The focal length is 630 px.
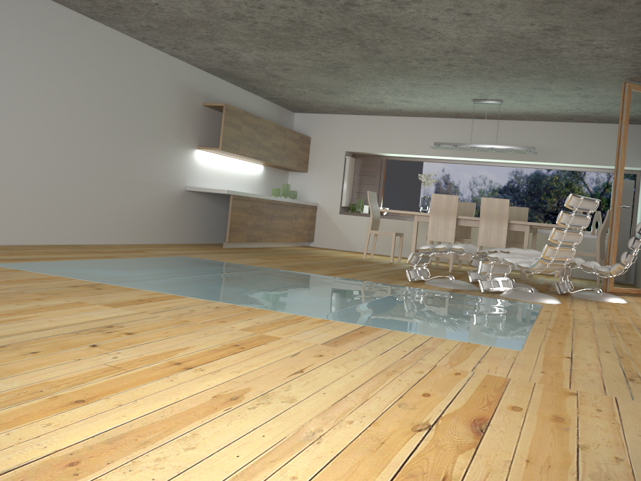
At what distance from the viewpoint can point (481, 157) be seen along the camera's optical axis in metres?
10.4

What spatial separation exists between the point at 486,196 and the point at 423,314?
283 inches

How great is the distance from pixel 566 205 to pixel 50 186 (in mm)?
5010

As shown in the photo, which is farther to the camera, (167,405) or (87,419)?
(167,405)

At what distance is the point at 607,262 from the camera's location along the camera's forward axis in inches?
279

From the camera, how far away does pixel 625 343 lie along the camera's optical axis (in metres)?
3.69

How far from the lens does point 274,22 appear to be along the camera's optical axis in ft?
20.3

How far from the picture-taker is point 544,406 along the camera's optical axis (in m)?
2.15

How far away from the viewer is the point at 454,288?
6054mm

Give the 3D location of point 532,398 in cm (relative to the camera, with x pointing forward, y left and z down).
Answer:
(225, -75, 56)

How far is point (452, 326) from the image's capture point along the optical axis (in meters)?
3.70

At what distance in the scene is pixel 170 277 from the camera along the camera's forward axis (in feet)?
15.6

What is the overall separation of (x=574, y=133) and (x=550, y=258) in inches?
205

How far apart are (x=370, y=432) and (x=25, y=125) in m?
5.55

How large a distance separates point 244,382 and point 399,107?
8537 millimetres

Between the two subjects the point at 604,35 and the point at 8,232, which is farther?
the point at 8,232

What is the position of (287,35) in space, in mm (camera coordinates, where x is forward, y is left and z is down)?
(6614, 352, -2182)

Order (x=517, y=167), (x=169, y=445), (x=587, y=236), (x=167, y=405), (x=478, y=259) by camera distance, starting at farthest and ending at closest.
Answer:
(x=517, y=167), (x=587, y=236), (x=478, y=259), (x=167, y=405), (x=169, y=445)

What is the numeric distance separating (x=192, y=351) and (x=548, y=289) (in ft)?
18.3

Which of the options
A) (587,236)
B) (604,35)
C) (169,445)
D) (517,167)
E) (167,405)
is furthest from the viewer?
(517,167)

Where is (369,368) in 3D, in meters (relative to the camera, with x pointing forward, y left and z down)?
(2.46, -0.19, 0.50)

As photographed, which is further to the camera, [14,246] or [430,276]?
[430,276]

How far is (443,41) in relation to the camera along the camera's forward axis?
6252 millimetres
